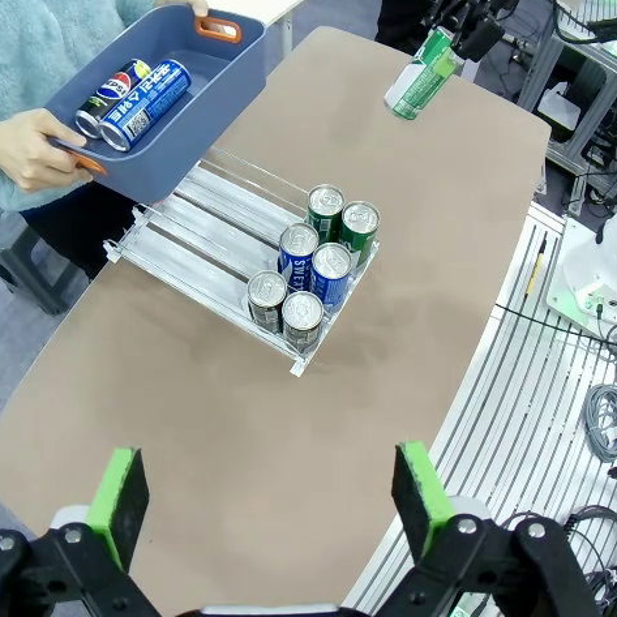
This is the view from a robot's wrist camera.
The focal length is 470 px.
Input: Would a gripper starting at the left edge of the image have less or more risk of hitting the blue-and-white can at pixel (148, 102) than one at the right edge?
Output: more
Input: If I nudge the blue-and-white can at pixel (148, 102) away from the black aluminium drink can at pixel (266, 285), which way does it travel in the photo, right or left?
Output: left
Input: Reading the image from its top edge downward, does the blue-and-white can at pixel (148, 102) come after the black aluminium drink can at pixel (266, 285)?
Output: no
